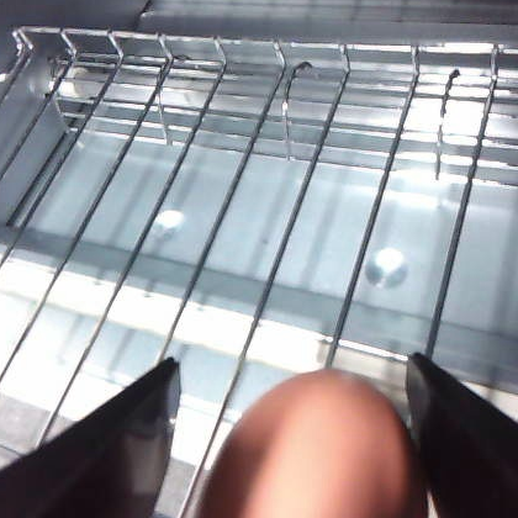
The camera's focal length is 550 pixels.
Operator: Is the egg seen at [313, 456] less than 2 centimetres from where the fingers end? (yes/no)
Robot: no
